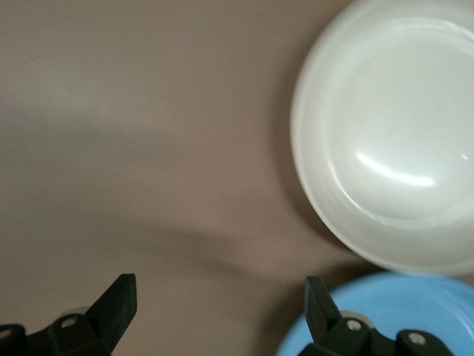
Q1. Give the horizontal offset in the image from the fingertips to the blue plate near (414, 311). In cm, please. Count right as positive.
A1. 14.3

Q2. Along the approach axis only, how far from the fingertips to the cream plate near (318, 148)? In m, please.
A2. 0.050

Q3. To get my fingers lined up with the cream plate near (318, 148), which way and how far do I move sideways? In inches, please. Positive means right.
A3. 2.7

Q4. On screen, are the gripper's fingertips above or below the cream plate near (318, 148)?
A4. below

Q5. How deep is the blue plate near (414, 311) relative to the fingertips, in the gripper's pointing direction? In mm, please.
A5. 49

